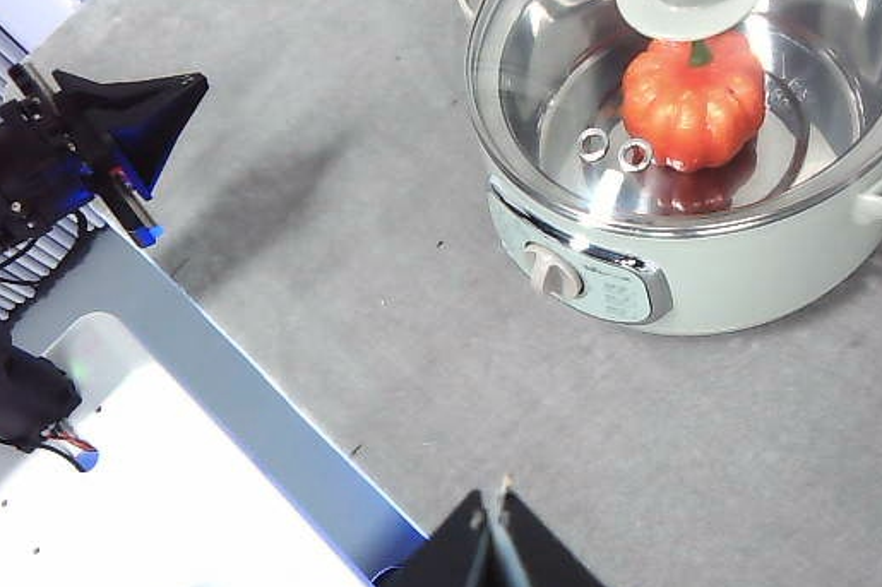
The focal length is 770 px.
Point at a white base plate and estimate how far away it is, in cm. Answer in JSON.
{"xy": [134, 534], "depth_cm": 52.0}
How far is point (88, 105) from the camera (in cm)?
44.9
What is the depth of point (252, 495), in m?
0.51
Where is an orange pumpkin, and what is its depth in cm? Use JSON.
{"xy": [694, 96], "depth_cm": 41.3}
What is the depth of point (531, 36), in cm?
46.4
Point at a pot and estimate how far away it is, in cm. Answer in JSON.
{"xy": [737, 243], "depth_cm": 36.3}
